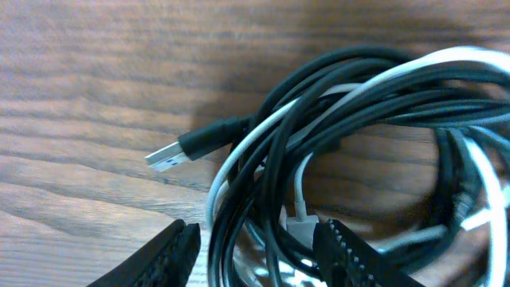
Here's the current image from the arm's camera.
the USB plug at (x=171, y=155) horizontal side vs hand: left
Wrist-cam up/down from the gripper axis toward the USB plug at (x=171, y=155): up
